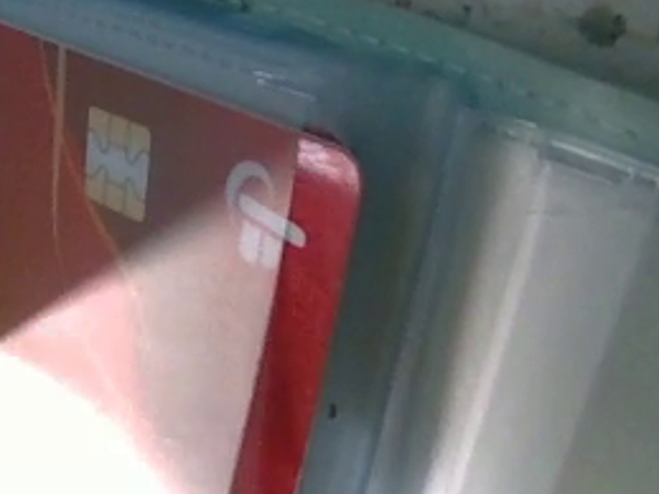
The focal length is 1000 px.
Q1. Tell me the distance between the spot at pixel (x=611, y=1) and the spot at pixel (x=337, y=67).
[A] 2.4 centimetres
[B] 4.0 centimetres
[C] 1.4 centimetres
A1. [A]

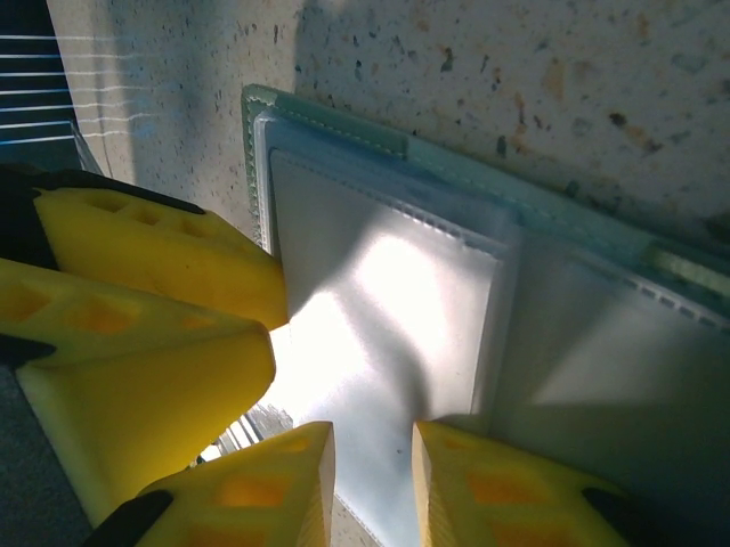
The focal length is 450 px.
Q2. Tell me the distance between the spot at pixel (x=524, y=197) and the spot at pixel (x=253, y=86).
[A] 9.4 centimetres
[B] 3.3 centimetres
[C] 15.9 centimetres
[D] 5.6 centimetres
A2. [A]

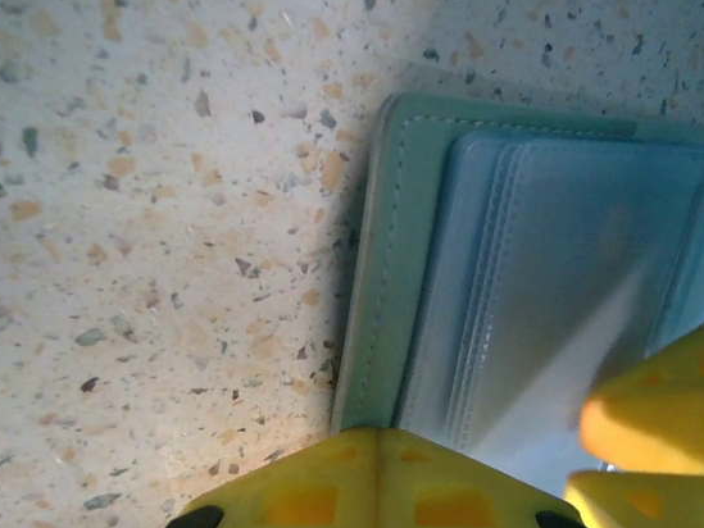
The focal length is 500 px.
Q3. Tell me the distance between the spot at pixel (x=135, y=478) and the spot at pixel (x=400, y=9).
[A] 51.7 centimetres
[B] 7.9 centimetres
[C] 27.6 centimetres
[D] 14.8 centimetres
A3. [B]

